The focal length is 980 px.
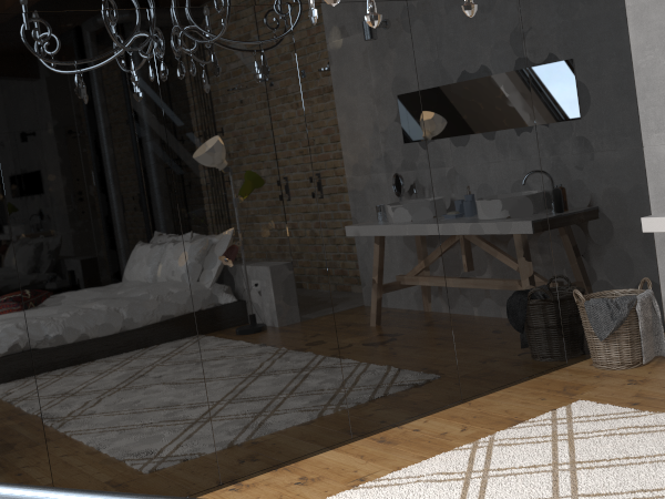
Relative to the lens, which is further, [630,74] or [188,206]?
[630,74]

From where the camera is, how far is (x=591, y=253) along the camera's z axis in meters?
5.37

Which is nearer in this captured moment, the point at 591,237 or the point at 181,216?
the point at 181,216

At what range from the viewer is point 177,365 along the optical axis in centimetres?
409

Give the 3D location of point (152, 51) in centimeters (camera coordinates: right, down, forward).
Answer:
(-73, -80, 402)

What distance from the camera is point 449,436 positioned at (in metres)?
4.40

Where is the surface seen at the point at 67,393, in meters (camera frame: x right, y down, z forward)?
(-1.00, 0.54, 3.85)

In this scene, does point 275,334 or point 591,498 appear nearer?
point 591,498

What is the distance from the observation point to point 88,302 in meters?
3.89

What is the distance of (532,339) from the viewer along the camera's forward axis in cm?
514

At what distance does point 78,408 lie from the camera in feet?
12.7

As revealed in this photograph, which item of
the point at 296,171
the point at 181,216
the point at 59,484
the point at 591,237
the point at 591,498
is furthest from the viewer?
the point at 591,237

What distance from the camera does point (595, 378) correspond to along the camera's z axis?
4.94 metres

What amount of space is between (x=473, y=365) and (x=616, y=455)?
1.24m

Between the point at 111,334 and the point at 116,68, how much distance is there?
3.44ft

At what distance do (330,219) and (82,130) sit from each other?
1175 millimetres

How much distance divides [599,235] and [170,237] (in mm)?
2533

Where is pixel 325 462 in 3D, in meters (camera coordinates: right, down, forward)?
(-0.03, 0.92, 4.31)

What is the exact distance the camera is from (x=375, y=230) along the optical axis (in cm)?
460

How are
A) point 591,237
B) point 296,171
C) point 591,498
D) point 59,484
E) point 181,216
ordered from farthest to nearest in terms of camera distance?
point 591,237 > point 296,171 > point 181,216 > point 59,484 > point 591,498

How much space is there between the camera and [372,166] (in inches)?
181

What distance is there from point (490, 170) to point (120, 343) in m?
2.08

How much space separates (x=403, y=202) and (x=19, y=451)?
2.01 meters
